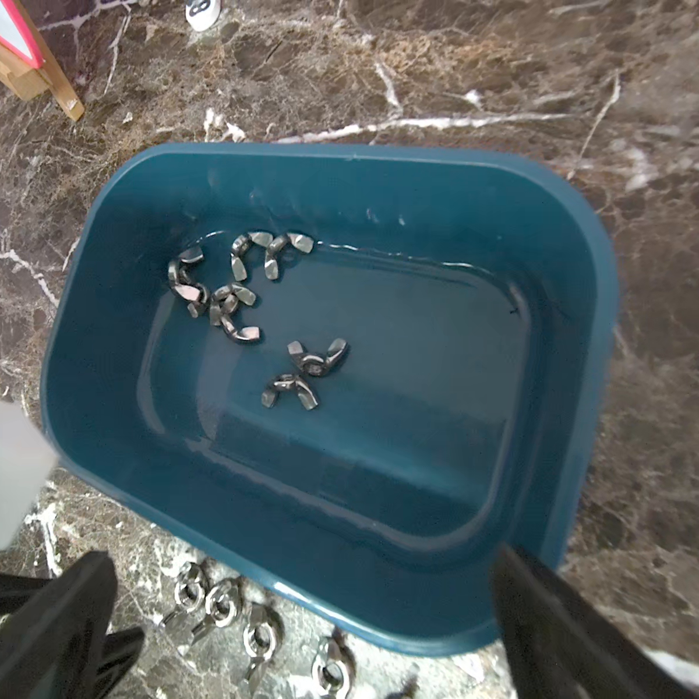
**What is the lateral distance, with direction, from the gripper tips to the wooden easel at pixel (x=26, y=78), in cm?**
left: 21.0

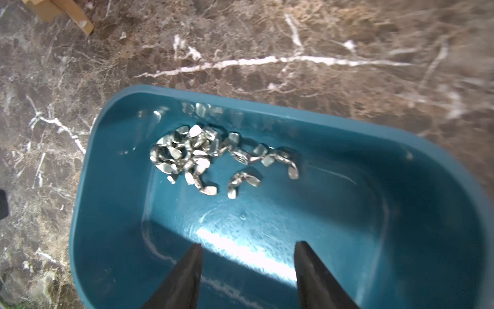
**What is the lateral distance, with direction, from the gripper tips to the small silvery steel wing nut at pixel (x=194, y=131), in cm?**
left: 5.1

